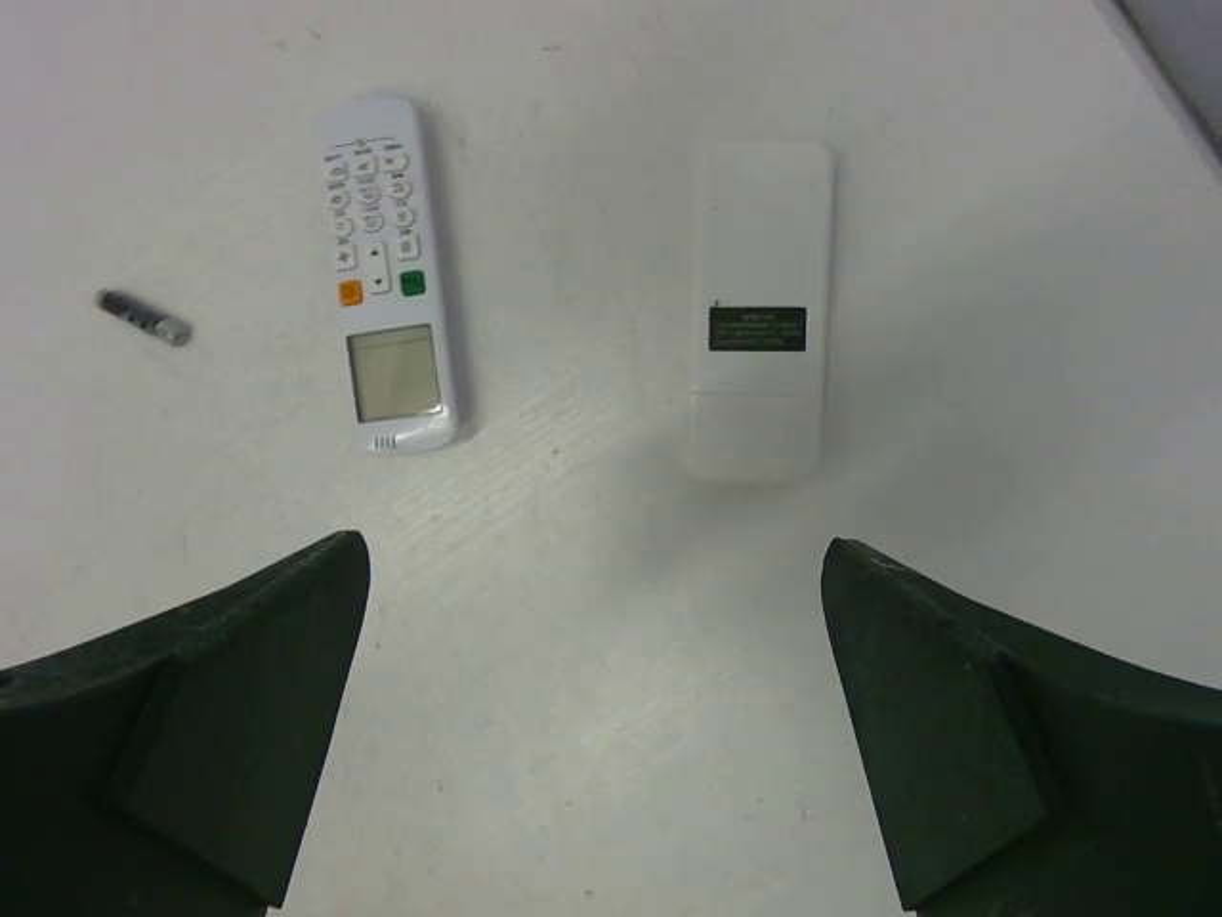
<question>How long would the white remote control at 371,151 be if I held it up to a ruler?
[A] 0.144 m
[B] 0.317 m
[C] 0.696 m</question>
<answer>[A] 0.144 m</answer>
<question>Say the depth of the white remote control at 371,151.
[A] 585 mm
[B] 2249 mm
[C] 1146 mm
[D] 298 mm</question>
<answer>[D] 298 mm</answer>
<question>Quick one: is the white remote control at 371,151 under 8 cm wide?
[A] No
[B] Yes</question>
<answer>[B] Yes</answer>
